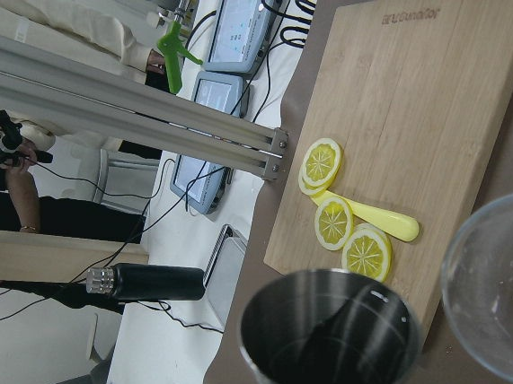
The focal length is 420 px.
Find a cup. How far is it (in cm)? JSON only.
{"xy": [330, 340], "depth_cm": 18.4}
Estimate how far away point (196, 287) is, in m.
0.885
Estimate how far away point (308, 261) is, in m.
0.475
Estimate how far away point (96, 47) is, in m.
1.197
